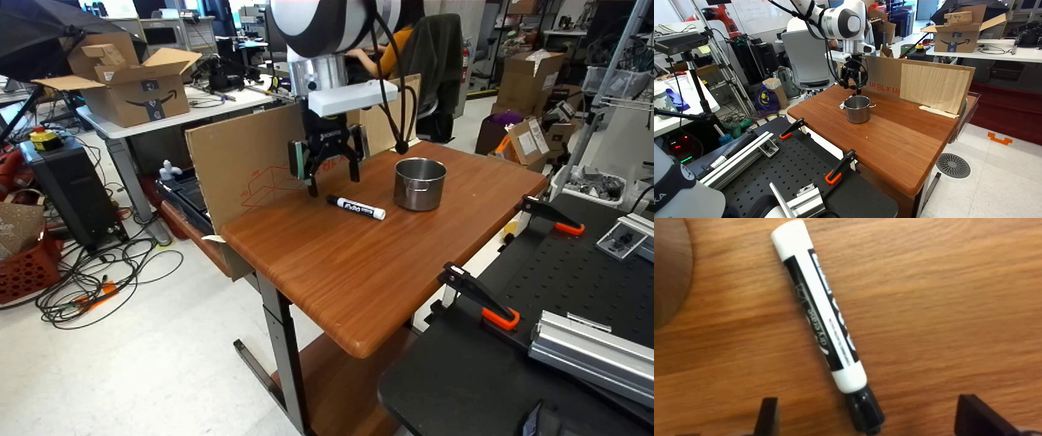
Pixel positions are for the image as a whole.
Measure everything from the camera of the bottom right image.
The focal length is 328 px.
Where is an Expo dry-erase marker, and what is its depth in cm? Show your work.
Pixel: (831, 329)
Endpoints: (814, 335), (844, 323)
Apparent span = √((844 − 814)² + (335 − 323)²) = 32 px
True span ≈ 1.7 cm
Depth = focal length × true span ÷ apparent span = 328 × 1.7 ÷ 32 = 17.4 cm
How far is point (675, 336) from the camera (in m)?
0.19
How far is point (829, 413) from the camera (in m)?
0.20
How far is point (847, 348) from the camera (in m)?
0.17
